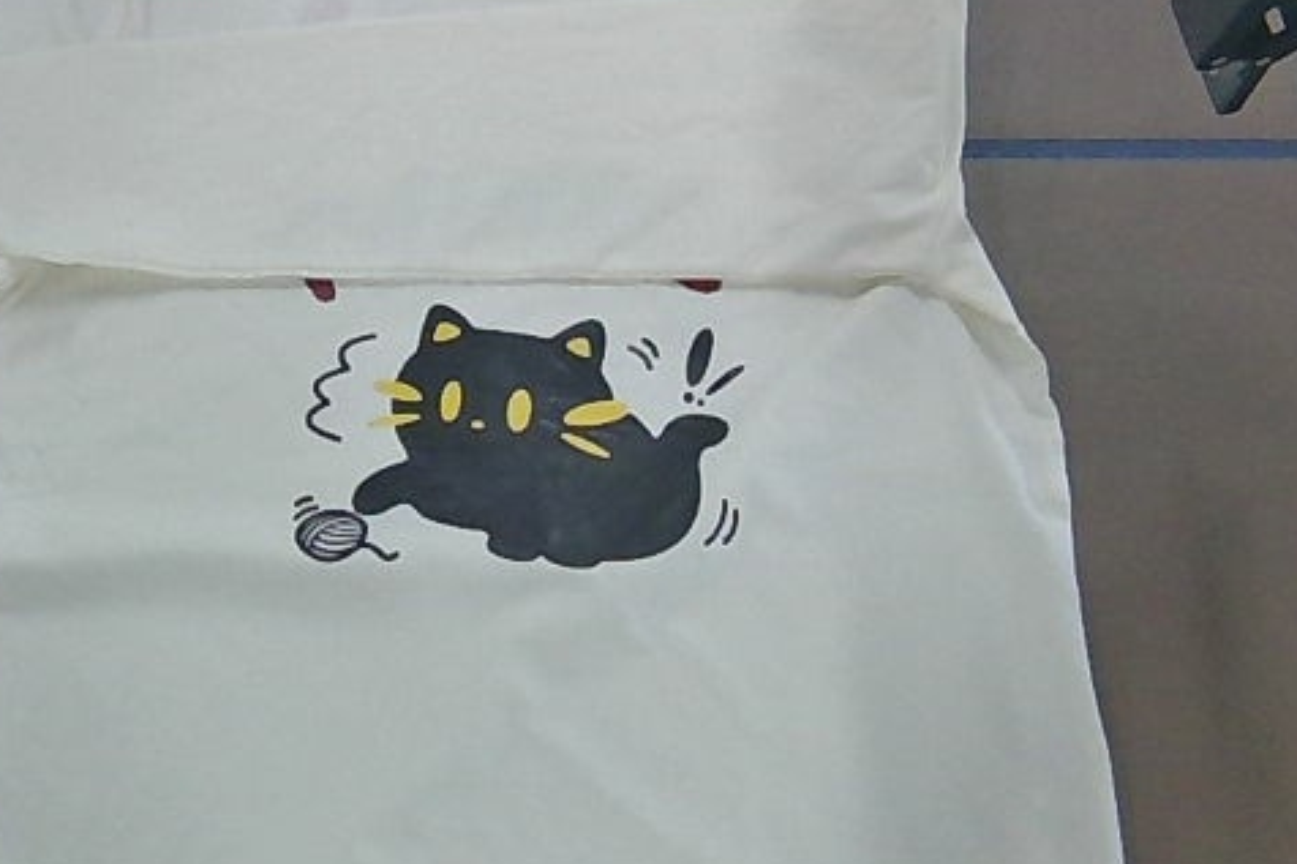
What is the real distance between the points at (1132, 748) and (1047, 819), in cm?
4.9
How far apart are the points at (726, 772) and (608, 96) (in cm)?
32.0
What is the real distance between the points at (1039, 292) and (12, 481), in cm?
47.0
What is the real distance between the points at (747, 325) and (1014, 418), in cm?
12.6
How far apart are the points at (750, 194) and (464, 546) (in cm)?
21.6
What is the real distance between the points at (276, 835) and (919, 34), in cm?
46.5
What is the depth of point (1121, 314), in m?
0.872
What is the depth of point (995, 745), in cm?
79.9
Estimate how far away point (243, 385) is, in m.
0.853
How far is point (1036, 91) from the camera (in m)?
0.911
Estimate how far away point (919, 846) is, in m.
0.787
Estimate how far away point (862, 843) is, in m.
0.788
